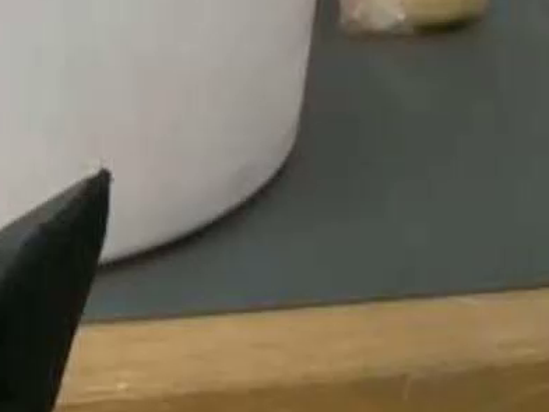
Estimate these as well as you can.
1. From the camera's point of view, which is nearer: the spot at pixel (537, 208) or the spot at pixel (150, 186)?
The spot at pixel (150, 186).
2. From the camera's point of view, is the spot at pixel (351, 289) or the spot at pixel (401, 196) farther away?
The spot at pixel (401, 196).
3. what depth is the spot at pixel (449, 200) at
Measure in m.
0.248 m.
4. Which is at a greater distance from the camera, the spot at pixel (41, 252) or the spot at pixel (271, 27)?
The spot at pixel (271, 27).
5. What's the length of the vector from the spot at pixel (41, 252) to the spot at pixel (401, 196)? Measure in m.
0.168 m.
